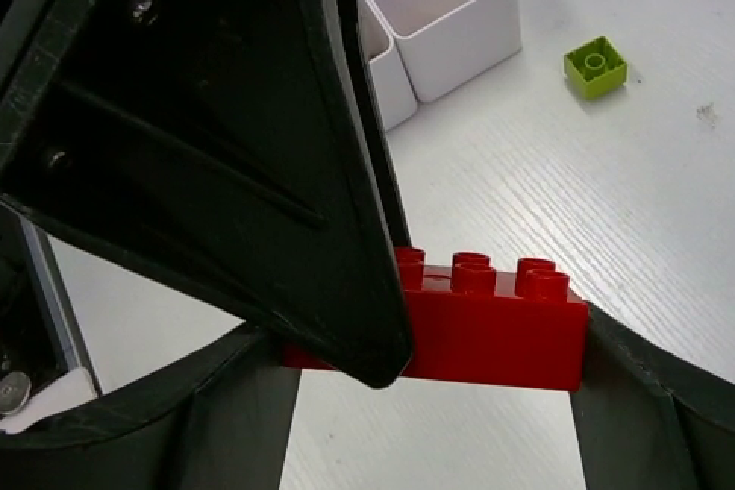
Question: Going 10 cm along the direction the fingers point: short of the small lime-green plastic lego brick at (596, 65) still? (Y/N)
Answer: Y

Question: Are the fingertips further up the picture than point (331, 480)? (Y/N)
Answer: Y.

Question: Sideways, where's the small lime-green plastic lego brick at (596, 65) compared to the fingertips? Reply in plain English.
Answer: 11.3 cm right to line up with the small lime-green plastic lego brick at (596, 65).

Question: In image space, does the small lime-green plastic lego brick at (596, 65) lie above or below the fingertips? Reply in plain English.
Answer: The small lime-green plastic lego brick at (596, 65) appears above the fingertips in the image.

